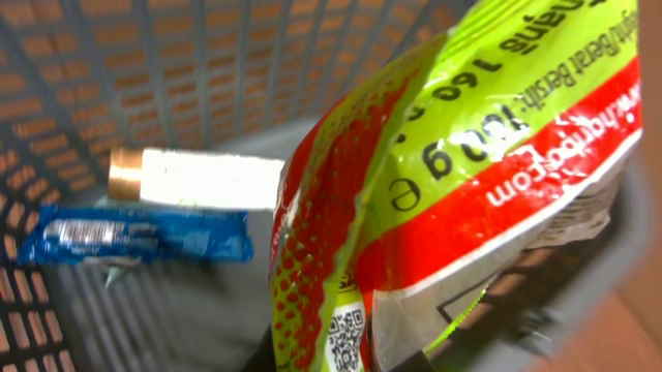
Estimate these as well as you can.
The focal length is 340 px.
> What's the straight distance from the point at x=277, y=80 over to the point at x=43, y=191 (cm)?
21.6 cm
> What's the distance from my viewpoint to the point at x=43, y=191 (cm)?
26.7 cm
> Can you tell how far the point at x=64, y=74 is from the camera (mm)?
196 mm
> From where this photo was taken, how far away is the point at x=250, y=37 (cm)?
25.8 cm
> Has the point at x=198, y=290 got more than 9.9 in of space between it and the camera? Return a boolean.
true
